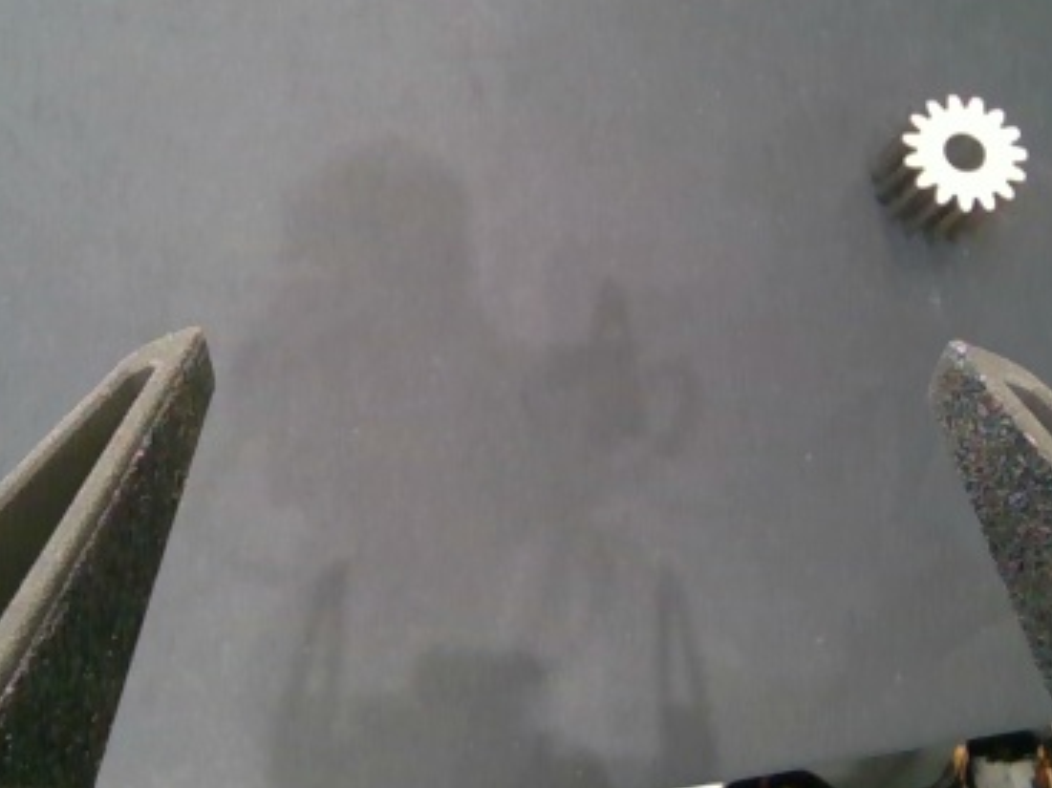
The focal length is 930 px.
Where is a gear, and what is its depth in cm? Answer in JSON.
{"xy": [944, 176], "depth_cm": 30.9}
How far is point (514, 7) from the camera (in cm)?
34.7
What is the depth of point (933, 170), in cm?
31.0
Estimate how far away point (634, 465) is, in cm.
31.0
